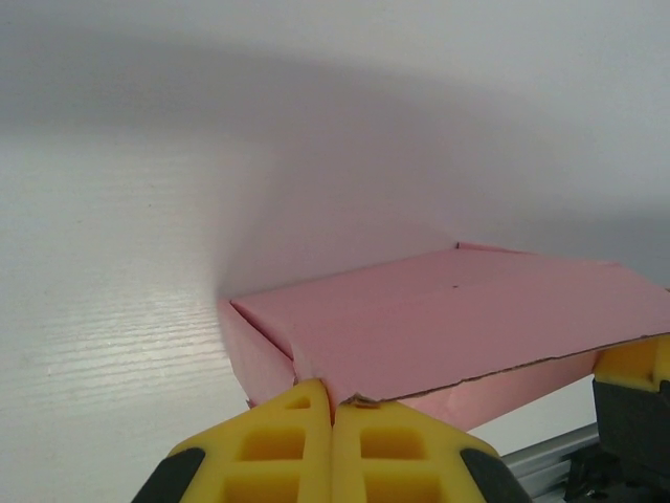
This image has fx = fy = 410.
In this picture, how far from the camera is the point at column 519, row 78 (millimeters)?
247 mm
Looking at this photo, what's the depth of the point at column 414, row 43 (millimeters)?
212 mm
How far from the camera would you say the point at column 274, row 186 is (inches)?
7.9 in
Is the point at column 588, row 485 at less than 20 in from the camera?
yes
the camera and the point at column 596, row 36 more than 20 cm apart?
yes
